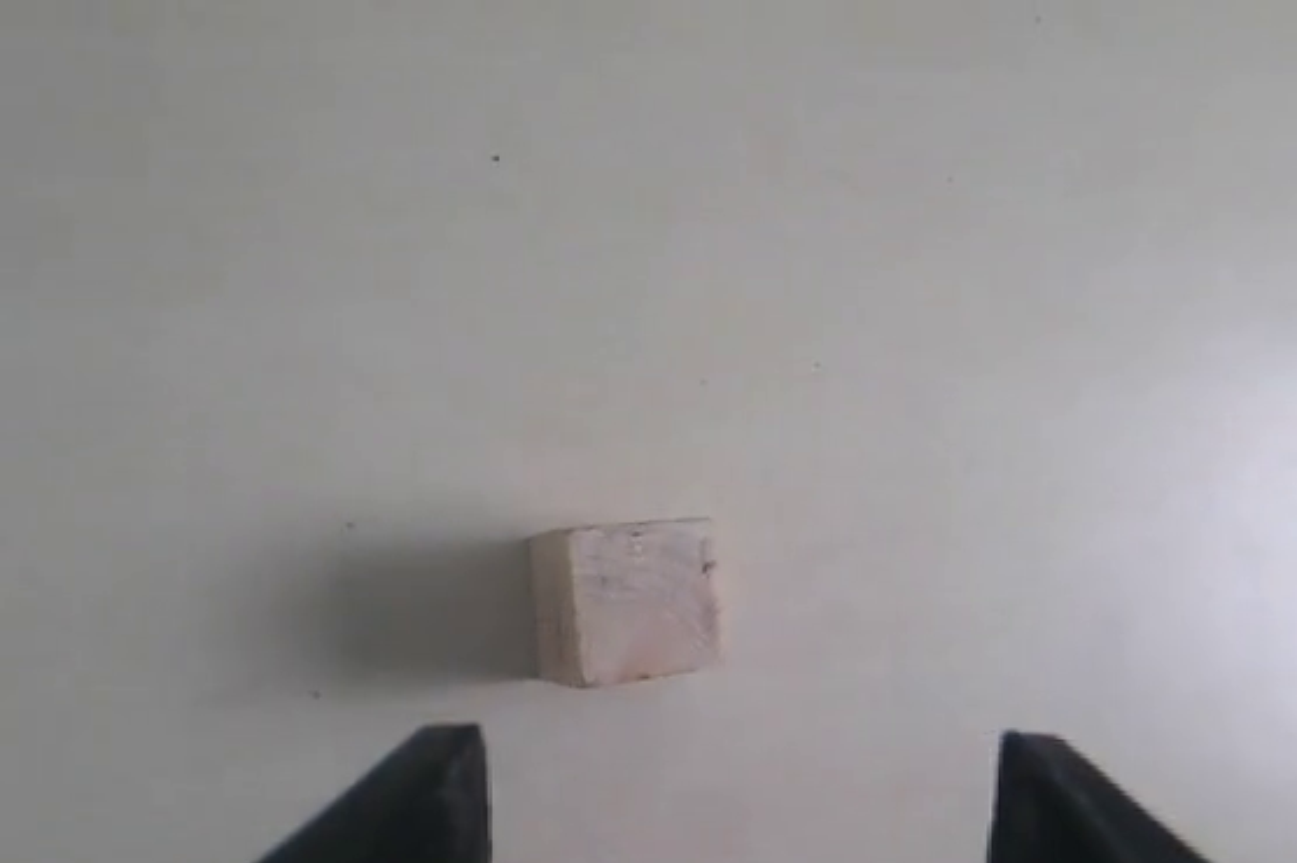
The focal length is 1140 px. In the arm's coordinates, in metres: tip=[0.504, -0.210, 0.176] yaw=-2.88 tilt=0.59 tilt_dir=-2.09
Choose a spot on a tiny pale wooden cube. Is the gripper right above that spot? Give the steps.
Tiny pale wooden cube: pixel (624, 593)
Where the gripper would land: (420, 661)
Offset right in the image ≈ 0.042 m
Offset up in the image ≈ 0.018 m
Image right, in the arm's axes = (cos(yaw), sin(yaw)) = (cos(-2.88), sin(-2.88)) = (-0.966, -0.259)
Image up, in the arm's axes = (-sin(yaw), cos(yaw)) = (0.259, -0.966)
Move = offset right × image right + offset up × image up = 0.042 × (-0.966, -0.259) + 0.018 × (0.259, -0.966) = (-0.036, -0.028) m
Target = tip + move = (0.504, -0.210) + (-0.036, -0.028) = (0.468, -0.238) m
Length of the move = √((-0.036)² + (-0.028)²) = 0.046 m
Lined up (within 0.02 m)? 0.046 ≥ 0.02, so no
